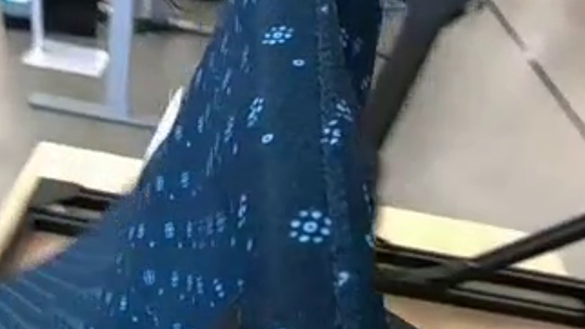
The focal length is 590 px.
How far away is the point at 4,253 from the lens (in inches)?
25.59

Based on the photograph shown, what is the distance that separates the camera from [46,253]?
26.37 inches

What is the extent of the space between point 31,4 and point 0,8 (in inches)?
10.67

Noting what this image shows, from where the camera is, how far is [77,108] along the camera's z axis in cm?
244.9

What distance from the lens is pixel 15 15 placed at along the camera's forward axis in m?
2.871

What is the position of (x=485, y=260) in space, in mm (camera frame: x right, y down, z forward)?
(216, 110, 682)

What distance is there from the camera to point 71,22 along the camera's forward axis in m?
2.858

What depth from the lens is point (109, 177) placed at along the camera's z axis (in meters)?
0.806

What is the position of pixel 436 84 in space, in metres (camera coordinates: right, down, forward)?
(0.739, -0.410, 3.178)

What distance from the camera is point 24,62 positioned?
2.684 metres

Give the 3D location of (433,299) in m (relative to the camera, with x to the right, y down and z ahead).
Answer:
(0.175, 0.170, 0.750)

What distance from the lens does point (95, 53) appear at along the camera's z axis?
2.893m

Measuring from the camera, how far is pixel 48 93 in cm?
252.6
